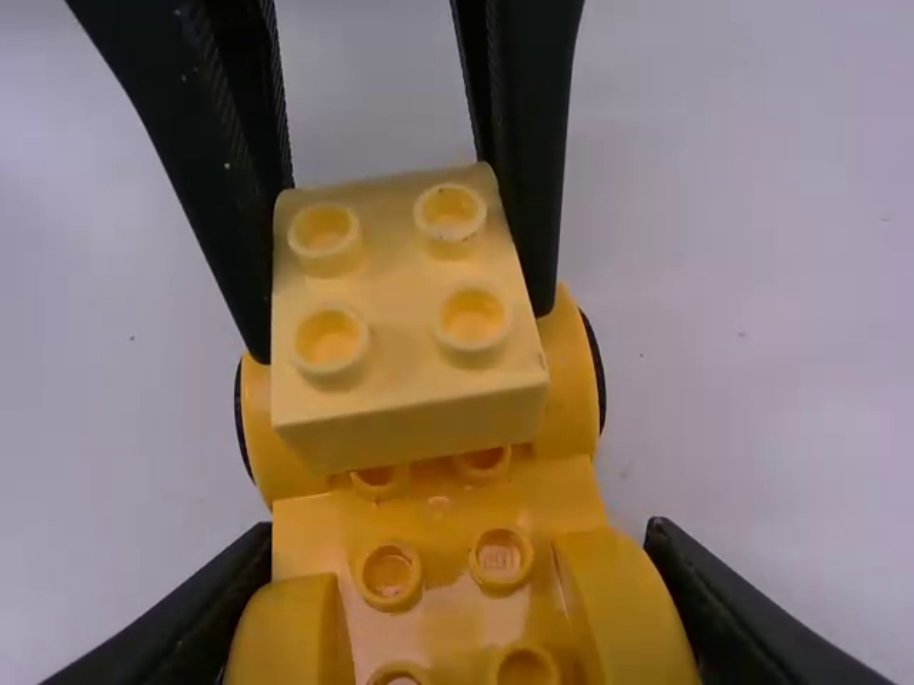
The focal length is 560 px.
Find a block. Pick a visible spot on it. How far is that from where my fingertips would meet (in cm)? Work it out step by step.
Where the fingertips would meet: pixel (462, 554), depth ≈ 9.5 cm
Block: pixel (407, 350), depth ≈ 6.9 cm
Ahead = object depth - fingertip depth = 6.9 - 9.5 = -2.6 cm
Right of the fingertips ≈ -0.7 cm
Down from the fingertips ≈ -3.5 cm
Total distance = √(ahead² + right² + down²) = √((-2.6)² + (-0.7)² + (-3.5)²) = 4.4 cm
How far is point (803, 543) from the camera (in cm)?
10.2
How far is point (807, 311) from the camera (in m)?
0.13
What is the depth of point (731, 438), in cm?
11.3
